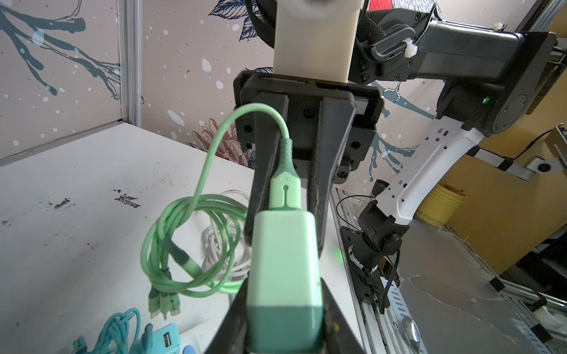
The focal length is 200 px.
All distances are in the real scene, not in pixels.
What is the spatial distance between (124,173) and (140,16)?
43.1 cm

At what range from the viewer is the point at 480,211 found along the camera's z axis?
712 mm

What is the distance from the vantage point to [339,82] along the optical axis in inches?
5.25

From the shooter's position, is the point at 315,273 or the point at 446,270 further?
the point at 446,270

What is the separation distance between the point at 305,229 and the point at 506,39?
362 millimetres

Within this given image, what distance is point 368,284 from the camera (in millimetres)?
422

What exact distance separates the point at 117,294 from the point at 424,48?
478 millimetres

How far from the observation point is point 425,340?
376 mm

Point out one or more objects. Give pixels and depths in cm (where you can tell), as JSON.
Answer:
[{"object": "green cable", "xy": [203, 291]}, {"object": "green plug", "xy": [284, 245], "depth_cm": 7.5}]

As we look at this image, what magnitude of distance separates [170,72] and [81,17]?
0.205m

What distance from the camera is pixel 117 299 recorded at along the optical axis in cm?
26.9

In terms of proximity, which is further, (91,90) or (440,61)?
(91,90)

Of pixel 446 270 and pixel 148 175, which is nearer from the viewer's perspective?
pixel 148 175

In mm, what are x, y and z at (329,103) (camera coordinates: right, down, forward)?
(27, -38, 116)

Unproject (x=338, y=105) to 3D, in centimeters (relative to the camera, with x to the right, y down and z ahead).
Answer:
(3.3, -3.7, 11.6)

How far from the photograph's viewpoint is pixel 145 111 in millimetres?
689

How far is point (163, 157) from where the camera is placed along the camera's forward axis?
55.5cm

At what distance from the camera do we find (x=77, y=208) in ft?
1.151
